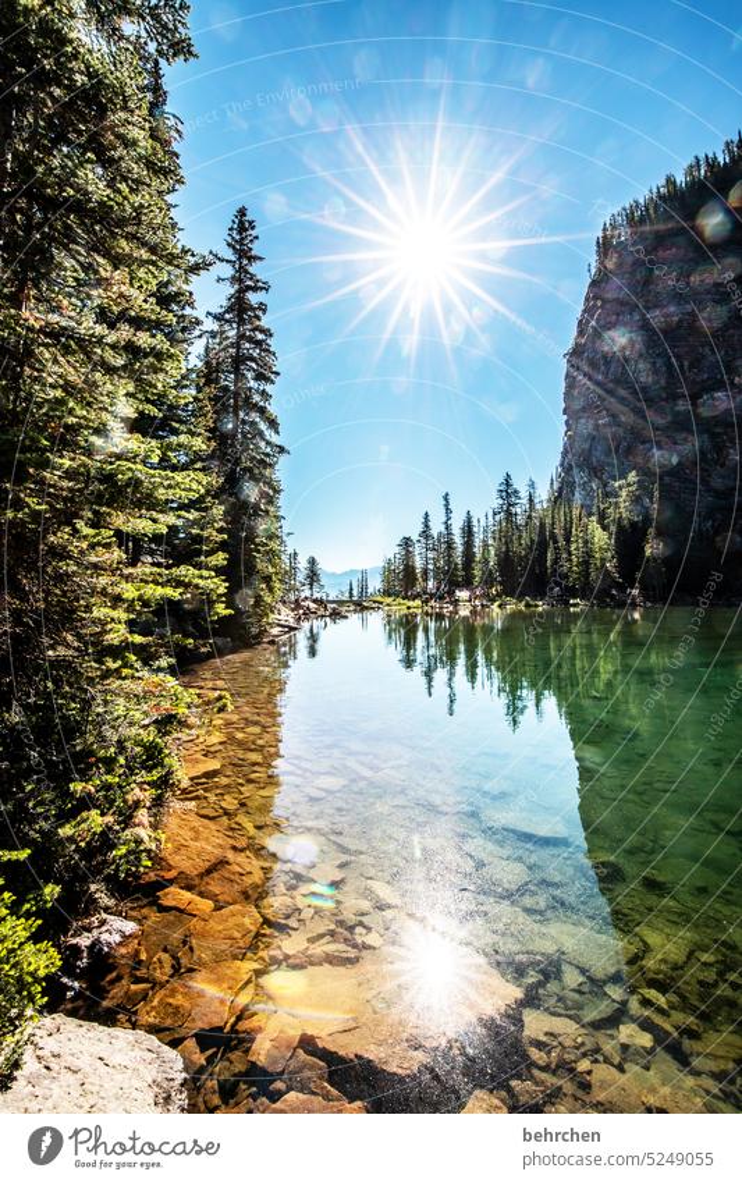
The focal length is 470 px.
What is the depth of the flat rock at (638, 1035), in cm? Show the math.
Edges: (618, 1032), (654, 1041)
Real size ≈ 32.2 cm
Size in pixels = √((654 - 618)² + (1041 - 1032)²) = 37 px
Distance = focal length × real size / size in pixels = 470 × 32.2 / 37 = 409.0 cm
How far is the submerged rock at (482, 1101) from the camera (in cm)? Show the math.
Edges: (461, 1109), (509, 1108)
Real size ≈ 35.7 cm
Size in pixels = √((509 - 461)² + (1109 - 1108)²) = 48 px
Distance = focal length × real size / size in pixels = 470 × 35.7 / 48 = 349.6 cm
